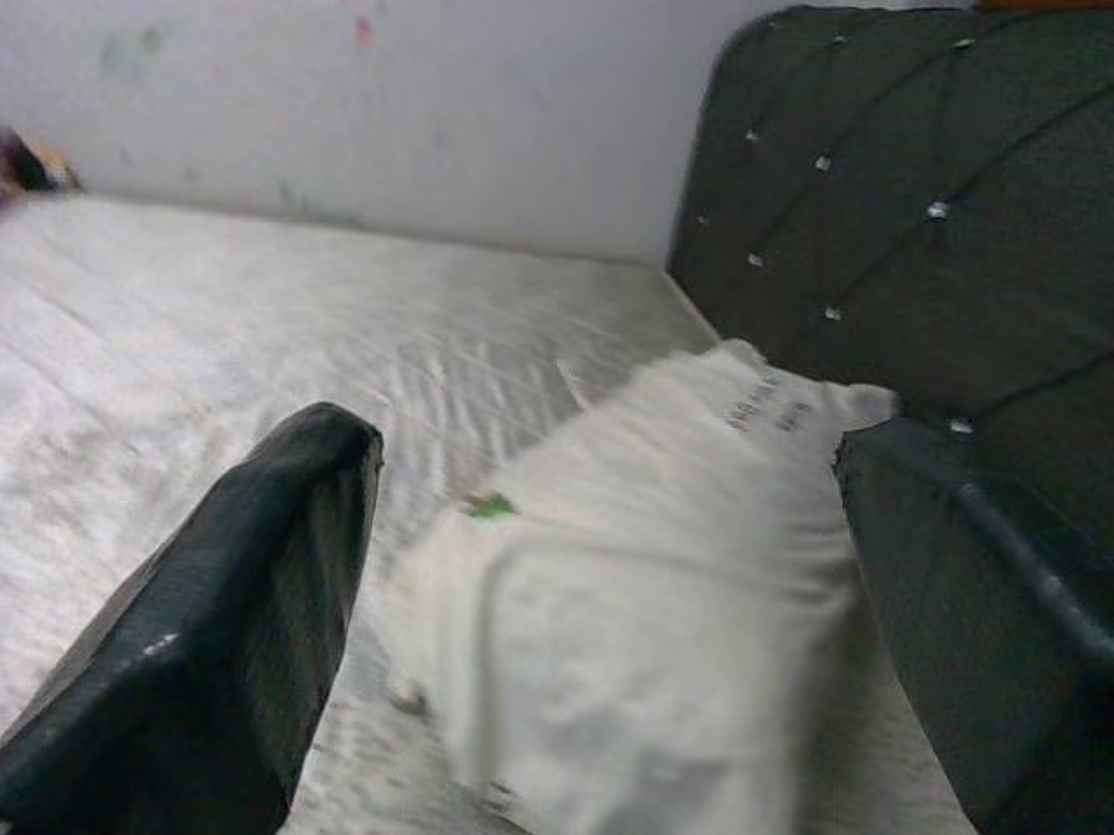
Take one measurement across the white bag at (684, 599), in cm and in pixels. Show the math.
Actual size: about 31.0 cm
Opposite edges: (431, 532), (836, 640)
Apparent size = sqrt((836 - 431)^2 + (640 - 532)^2) = 419 px
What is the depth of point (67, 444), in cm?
72.4
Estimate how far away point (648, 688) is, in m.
0.440
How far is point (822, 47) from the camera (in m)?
1.054
